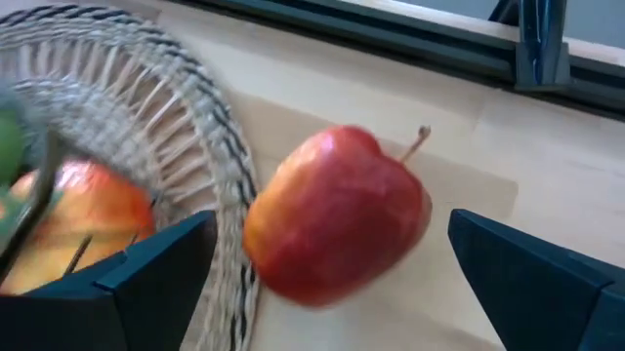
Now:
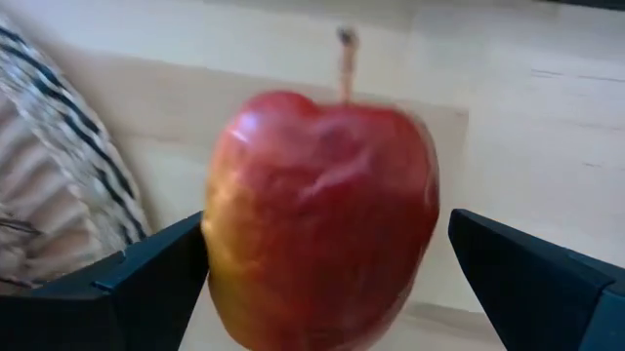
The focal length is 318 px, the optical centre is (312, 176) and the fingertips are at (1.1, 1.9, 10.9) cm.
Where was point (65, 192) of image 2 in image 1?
[209, 190]
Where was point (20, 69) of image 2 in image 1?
[204, 103]
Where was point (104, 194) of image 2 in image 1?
[237, 198]
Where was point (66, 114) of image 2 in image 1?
[227, 137]
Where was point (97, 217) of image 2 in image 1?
[226, 214]
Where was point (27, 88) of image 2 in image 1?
[206, 115]
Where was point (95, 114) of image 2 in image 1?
[246, 141]
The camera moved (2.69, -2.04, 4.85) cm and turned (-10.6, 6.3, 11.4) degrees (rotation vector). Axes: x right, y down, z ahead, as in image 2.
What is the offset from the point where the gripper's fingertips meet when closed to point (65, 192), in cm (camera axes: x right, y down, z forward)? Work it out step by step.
In image 1: (209, 190)
Lens distortion: small
With the camera's turn undone = (209, 190) rotated by (10.6, -6.3, -11.4) degrees = (168, 155)
Disparity in x = 168 - 65 = 103 px
Pixels from centre = 168 - 312 = -144 px
Depth = (focal length * move right - pixels from centre * move ahead) / disparity = (318 * 2.69 - (-144) * 4.85) / 103 = (855.42 - (-698.4)) / 103 = 1553.82 / 103 = 15.1 cm
Right of the camera ≈ -11.9 cm
Down from the camera ≈ 0.8 cm
From the fingertips = (right, down, depth) - fingertips = (-11.9, 0.8, 15.1) - (1.1, 1.9, 10.9) = (-13.0, -1.1, 4.2) cm
If I closed now, would that point be between the fingertips? no
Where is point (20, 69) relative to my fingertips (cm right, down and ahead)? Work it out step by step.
In image 1: (204, 103)
Lens distortion: small
With the camera's turn undone = (204, 103) rotated by (10.6, -6.3, -11.4) degrees = (136, 62)
Disparity in x = 136 - 20 = 116 px
Pixels from centre = 136 - 312 = -176 px
Depth = (focal length * move right - pixels from centre * move ahead) / disparity = (318 * 2.69 - (-176) * 4.85) / 116 = (855.42 - (-853.6)) / 116 = 1709.02 / 116 = 14.7 cm
Right of the camera = (x - centre x) * depth / focal length = (20 - 312) * 14.7 / 318 = -13.5 cm
Down from the camera = (y - centre y) * depth / focal length = (69 - 176) * 14.7 / 318 = -4.9 cm
From the fingertips = (right, down, depth) - fingertips = (-13.5, -4.9, 14.7) - (1.1, 1.9, 10.9) = (-14.6, -6.8, 3.8) cm
If I closed now, would that point be between the fingertips? no
